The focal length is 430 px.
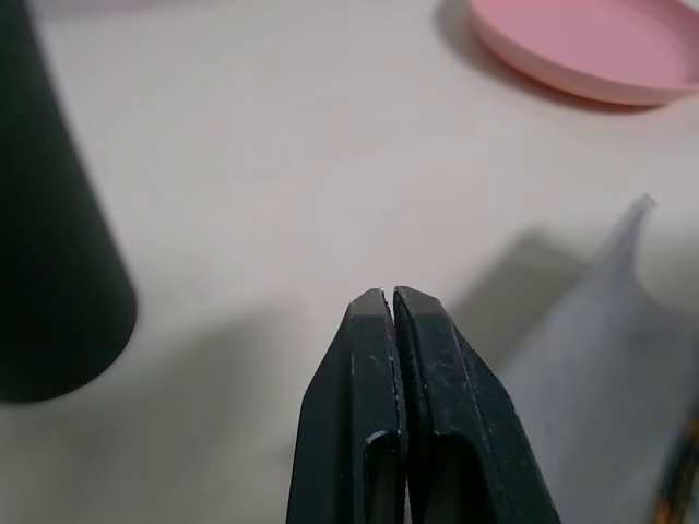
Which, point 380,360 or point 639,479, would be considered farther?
point 639,479

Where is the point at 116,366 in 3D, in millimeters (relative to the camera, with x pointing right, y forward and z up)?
(-82, 152, -35)

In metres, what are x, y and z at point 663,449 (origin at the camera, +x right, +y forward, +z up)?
(0.111, 0.152, -0.065)

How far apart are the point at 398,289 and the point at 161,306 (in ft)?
0.372

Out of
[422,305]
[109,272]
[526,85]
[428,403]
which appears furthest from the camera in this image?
[526,85]

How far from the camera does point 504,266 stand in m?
0.191

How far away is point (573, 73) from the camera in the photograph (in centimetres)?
26.0

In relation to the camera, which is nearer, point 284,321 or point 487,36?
point 284,321

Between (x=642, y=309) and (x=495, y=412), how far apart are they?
0.534 feet

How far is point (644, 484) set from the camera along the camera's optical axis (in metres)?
0.144

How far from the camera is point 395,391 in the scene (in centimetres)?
6.5

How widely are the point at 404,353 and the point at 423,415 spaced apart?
1.4cm

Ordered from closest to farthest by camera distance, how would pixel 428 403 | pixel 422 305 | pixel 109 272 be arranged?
pixel 428 403 → pixel 422 305 → pixel 109 272

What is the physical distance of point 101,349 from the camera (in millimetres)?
143

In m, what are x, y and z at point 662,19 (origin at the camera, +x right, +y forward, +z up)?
(0.249, 0.340, 0.197)

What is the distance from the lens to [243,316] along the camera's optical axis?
16.7 cm

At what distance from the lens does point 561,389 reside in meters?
0.160

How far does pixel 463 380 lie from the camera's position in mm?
65

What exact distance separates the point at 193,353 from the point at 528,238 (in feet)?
0.504

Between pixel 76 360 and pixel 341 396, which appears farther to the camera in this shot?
pixel 76 360

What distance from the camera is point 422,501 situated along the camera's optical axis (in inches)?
2.49

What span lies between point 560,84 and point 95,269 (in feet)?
0.912

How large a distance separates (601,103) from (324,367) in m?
0.307
